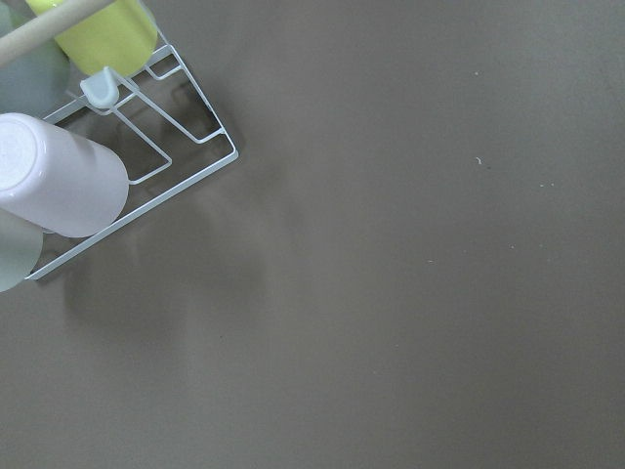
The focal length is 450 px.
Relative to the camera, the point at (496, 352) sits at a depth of 15.6in.
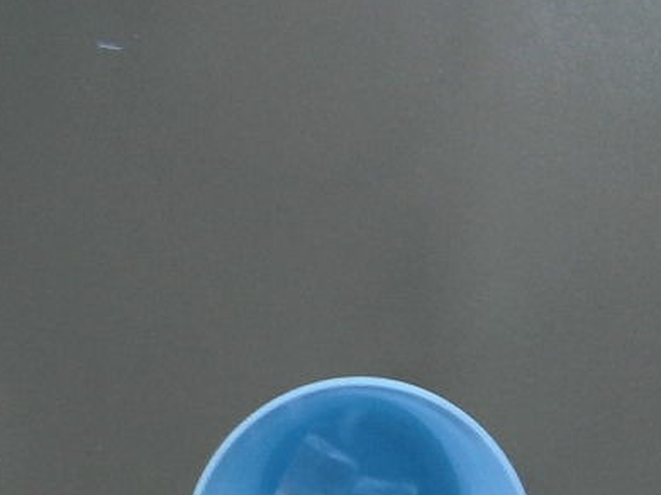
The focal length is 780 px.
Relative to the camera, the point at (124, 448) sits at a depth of 10.0in.
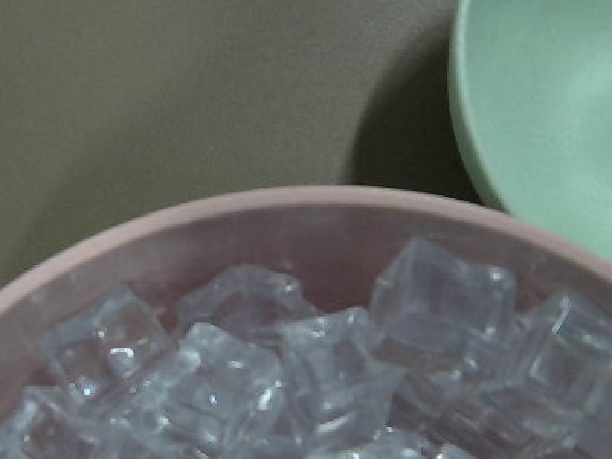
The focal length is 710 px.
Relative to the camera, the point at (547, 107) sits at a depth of 9.0in.
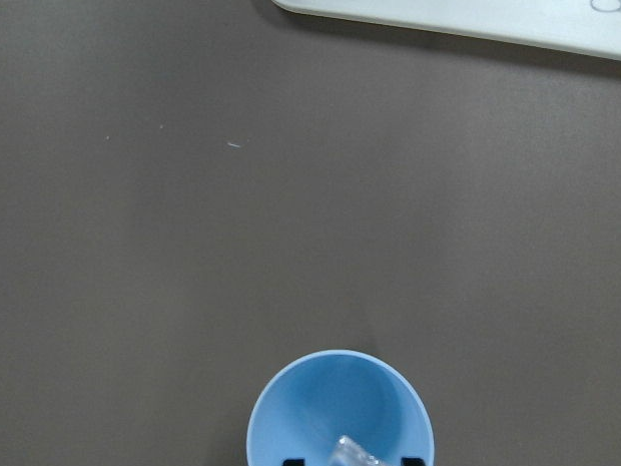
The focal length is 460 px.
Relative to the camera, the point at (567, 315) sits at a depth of 10.5in.
